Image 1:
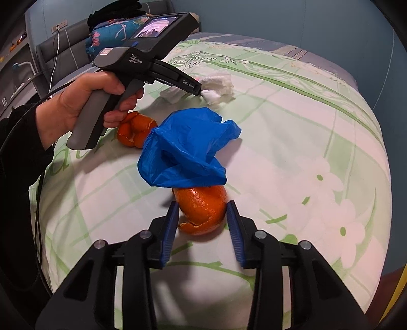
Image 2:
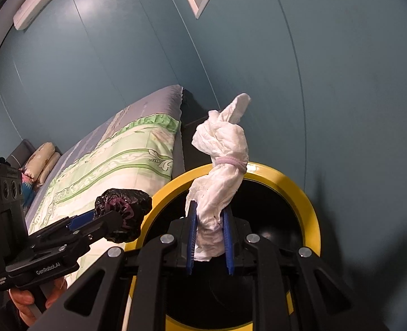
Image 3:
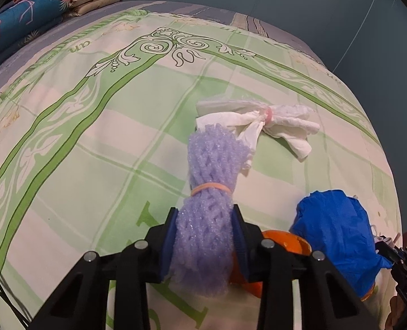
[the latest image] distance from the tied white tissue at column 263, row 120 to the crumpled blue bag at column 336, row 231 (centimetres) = 13.0
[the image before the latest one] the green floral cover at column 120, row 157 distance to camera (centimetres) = 52.3
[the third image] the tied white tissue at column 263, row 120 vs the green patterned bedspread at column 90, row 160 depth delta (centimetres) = 3.2
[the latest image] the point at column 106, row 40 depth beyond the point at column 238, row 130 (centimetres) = 10.9
